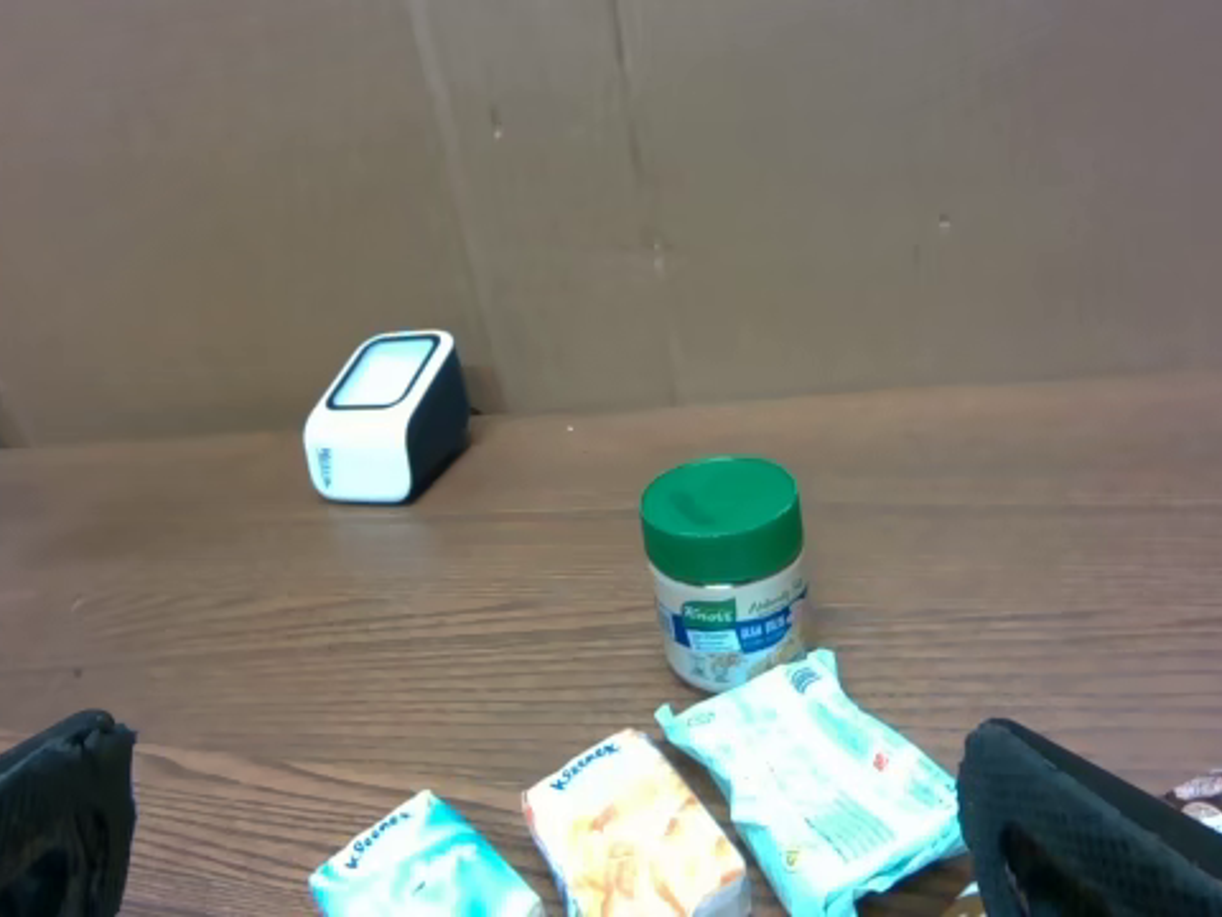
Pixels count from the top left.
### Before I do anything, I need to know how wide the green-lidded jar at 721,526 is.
Around 57 mm, I'd say.

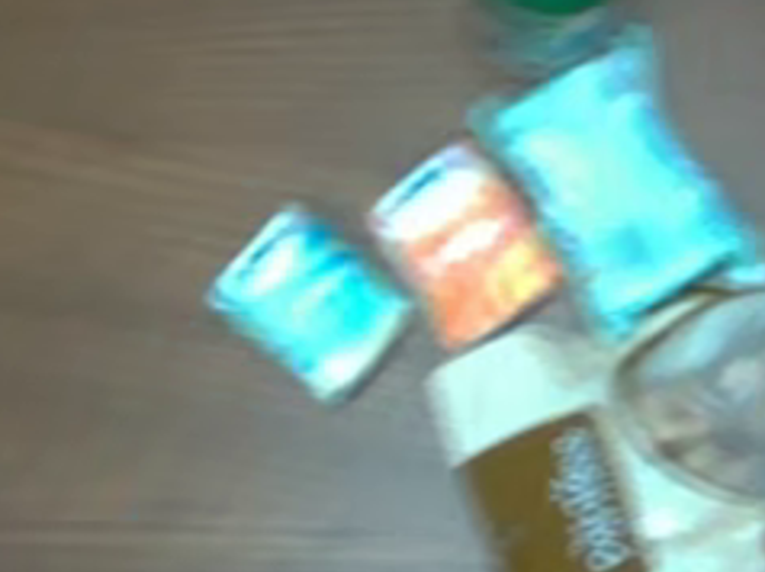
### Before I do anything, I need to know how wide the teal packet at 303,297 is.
Around 75 mm, I'd say.

